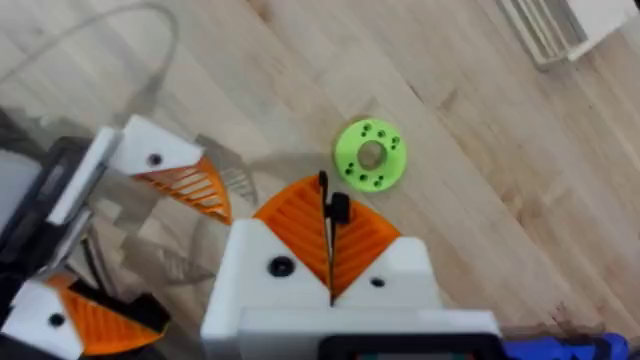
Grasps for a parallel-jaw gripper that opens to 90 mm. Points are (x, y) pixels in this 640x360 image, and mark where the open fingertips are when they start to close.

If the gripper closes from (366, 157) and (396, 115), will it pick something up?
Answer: Yes

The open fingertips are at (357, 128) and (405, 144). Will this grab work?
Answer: No

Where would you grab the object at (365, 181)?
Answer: [[365, 197], [367, 156]]

